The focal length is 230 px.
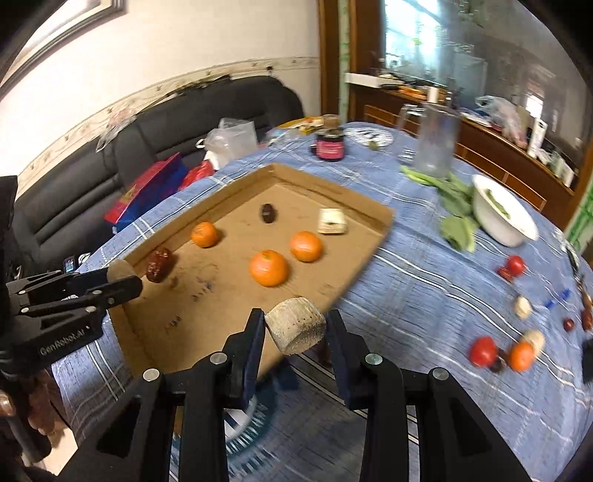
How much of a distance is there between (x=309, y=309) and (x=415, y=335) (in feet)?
0.450

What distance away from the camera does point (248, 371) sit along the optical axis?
0.071 m

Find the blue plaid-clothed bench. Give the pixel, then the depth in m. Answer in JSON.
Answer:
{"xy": [426, 296], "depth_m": 0.209}

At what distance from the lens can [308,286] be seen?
0.225 meters

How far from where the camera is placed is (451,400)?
1.83 inches

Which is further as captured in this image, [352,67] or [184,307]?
[352,67]

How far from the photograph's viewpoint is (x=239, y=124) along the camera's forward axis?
0.792m

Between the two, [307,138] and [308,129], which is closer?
[307,138]

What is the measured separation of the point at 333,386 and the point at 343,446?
2.12 inches

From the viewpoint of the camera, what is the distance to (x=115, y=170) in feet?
2.476

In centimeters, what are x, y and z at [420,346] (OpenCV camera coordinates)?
(11.8, 8.4, 17.5)

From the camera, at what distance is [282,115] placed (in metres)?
1.109

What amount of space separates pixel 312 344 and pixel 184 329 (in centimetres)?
14.2

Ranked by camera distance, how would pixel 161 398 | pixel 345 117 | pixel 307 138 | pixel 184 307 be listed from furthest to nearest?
pixel 345 117 > pixel 307 138 > pixel 184 307 > pixel 161 398

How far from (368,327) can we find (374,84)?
1.093 metres

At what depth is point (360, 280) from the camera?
0.231m

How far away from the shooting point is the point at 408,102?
732mm

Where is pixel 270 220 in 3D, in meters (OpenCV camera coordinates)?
(-0.029, -0.045, 0.288)
